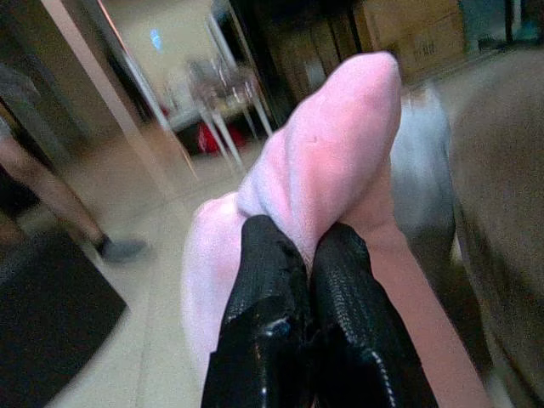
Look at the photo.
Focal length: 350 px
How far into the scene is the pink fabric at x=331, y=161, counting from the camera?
about 8.6 centimeters

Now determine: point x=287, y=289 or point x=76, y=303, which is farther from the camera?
point x=76, y=303

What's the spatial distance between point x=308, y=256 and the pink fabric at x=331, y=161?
about 2.5 centimeters

